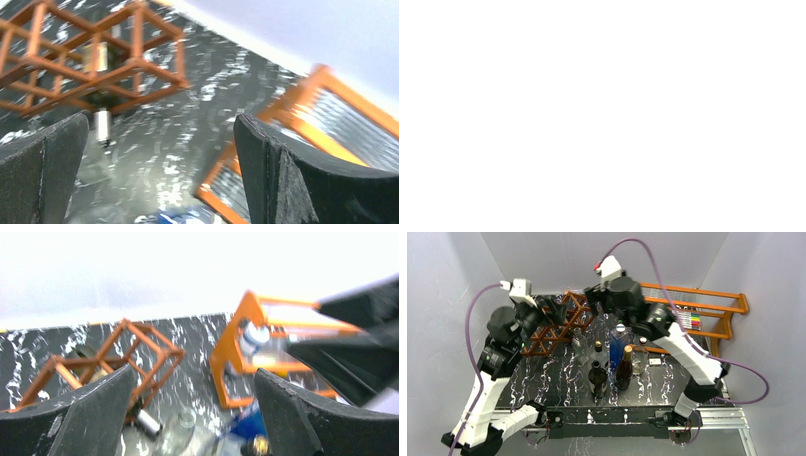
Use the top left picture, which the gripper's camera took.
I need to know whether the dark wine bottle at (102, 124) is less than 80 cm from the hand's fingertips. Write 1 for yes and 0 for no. 1
